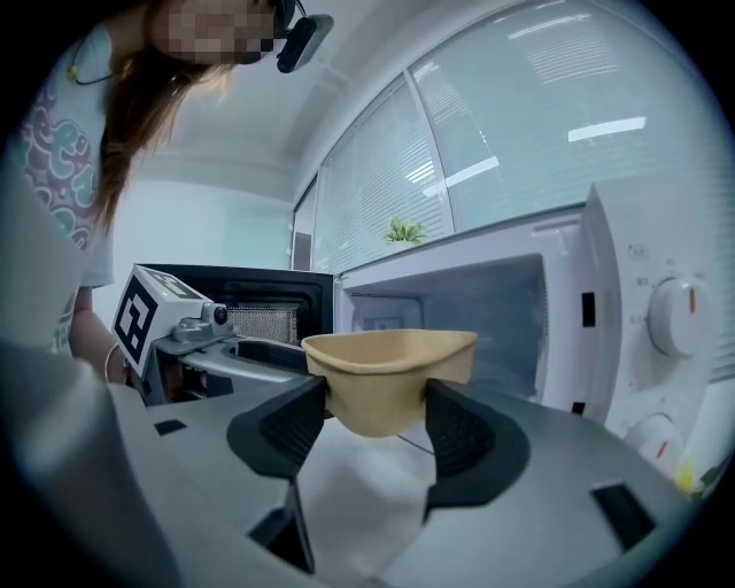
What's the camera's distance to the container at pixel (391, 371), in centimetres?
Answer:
It's about 8.2 cm away.
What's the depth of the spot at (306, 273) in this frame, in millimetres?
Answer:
Looks like 283 mm.
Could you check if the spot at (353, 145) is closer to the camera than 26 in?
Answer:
No
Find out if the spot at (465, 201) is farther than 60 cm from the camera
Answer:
No
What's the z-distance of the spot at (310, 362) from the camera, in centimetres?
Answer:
That's 10.3 cm.
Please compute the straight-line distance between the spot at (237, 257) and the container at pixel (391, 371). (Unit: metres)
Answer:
My estimate is 2.202 m.
